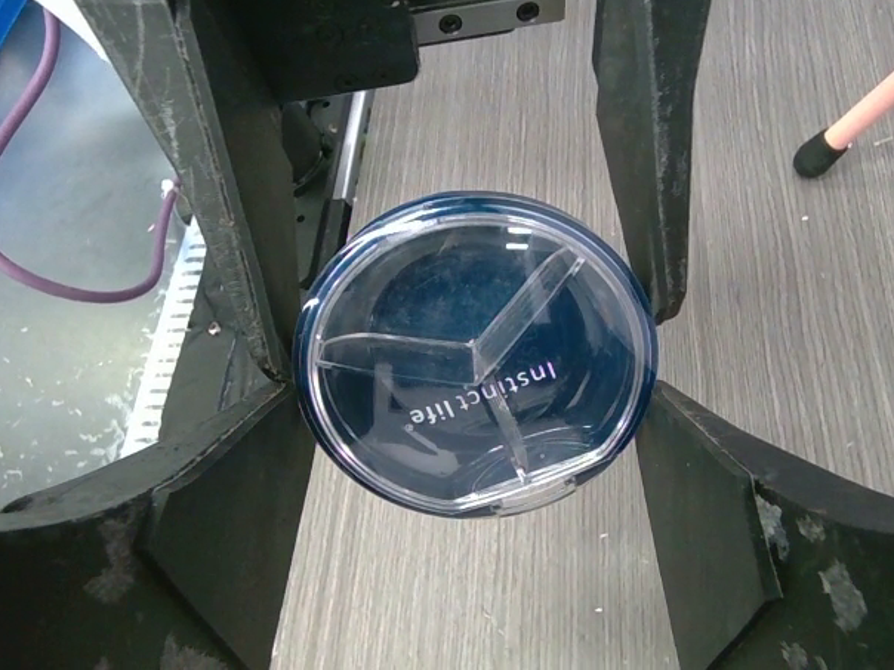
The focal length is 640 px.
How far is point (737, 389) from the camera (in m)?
0.332
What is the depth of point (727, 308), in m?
0.350
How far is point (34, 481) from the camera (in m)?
0.418
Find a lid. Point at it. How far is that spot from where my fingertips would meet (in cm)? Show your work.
Where the fingertips would meet: at (473, 389), depth ≈ 14.9 cm
Lid: at (475, 336), depth ≈ 12.9 cm
Forward = object depth - fingertip depth = 12.9 - 14.9 = -2.0 cm
Right of the fingertips ≈ 0.1 cm
Down from the fingertips ≈ -1.3 cm
Total distance = √(forward² + right² + down²) = √((-2.0)² + 0.1² + (-1.3)²) = 2.4 cm
